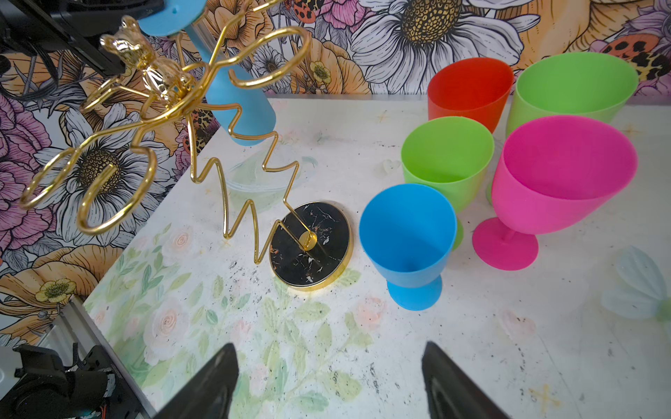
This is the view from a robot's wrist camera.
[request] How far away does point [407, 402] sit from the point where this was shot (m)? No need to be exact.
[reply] 0.28
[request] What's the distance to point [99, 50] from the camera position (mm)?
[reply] 238
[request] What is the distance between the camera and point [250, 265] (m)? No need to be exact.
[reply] 0.46
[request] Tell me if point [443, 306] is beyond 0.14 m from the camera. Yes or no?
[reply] Yes.
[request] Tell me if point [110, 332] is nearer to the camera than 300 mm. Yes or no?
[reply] No.
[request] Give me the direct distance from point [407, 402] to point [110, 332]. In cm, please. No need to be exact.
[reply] 60
